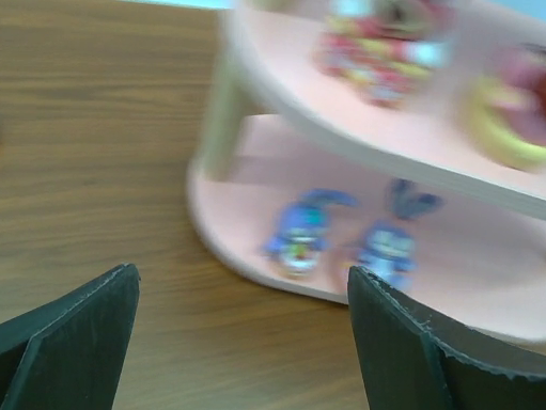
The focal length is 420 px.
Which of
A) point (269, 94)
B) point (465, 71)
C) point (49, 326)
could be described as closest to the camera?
point (49, 326)

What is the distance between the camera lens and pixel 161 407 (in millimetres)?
280

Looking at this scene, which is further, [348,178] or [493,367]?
[348,178]

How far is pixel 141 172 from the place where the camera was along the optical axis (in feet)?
1.224

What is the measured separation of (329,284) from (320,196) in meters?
0.088

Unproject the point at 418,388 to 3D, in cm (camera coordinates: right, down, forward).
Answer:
(2.9, 3.7, 8.3)

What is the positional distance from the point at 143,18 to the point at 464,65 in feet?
1.245

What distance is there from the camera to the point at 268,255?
329mm

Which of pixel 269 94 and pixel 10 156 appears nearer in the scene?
pixel 269 94

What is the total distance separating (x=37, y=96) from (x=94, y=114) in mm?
54

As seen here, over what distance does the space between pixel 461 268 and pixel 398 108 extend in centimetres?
23.1

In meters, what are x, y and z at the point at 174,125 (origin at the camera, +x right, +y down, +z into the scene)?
(-0.098, -0.079, 0.412)

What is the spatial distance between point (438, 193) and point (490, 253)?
0.075 meters

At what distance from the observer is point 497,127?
0.654ft

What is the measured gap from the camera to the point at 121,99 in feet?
1.346

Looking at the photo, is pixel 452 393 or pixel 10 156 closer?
pixel 452 393

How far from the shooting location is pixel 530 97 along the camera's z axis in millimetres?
187

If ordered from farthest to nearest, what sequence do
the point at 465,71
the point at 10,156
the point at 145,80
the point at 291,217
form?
1. the point at 145,80
2. the point at 10,156
3. the point at 291,217
4. the point at 465,71

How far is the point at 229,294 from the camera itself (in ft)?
1.103

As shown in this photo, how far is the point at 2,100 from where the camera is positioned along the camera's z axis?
0.372 meters

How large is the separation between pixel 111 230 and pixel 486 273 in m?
0.336

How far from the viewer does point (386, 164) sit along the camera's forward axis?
0.198 meters

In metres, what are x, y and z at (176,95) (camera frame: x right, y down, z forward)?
(-0.101, -0.114, 0.433)
